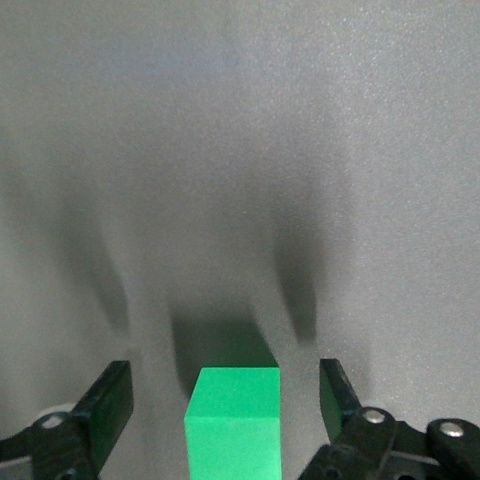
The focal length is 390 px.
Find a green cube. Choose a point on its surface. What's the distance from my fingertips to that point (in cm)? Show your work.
Where the fingertips would meet: at (226, 390), depth ≈ 16.4 cm
Green cube: at (233, 425), depth ≈ 13.7 cm
Ahead = object depth - fingertip depth = 13.7 - 16.4 = -2.7 cm
Right of the fingertips ≈ 0.4 cm
Down from the fingertips ≈ 0.2 cm
Straight-line distance = √(ahead² + right² + down²) = √((-2.7)² + 0.4² + 0.2²) = 2.7 cm
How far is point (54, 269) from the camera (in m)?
0.164
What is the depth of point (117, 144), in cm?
15.2
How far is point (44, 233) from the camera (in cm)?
16.1
